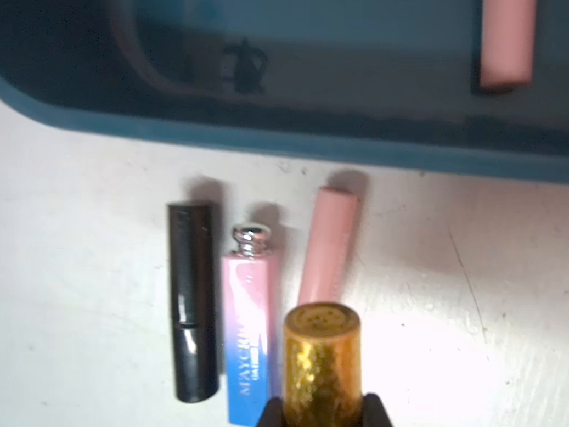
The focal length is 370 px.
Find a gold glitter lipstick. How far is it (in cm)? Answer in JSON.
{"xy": [321, 351], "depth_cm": 7.5}
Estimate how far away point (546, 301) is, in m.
0.150
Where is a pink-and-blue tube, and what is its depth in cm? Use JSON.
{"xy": [252, 333], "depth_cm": 15.4}
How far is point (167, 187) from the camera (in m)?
0.172
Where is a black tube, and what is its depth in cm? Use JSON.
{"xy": [193, 303], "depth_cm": 15.8}
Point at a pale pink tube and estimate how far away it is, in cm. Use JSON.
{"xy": [328, 242], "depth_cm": 14.9}
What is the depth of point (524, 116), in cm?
14.3
